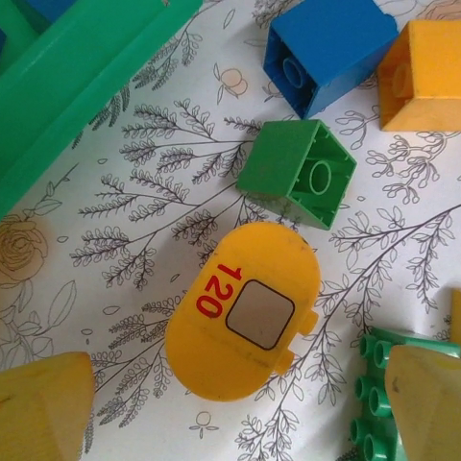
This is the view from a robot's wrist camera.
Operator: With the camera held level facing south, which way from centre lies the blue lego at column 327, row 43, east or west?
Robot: West.
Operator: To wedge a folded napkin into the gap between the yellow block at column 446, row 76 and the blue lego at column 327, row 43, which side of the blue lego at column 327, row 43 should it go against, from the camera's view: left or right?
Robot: Right.
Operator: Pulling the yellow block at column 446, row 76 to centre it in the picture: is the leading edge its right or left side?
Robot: Left.
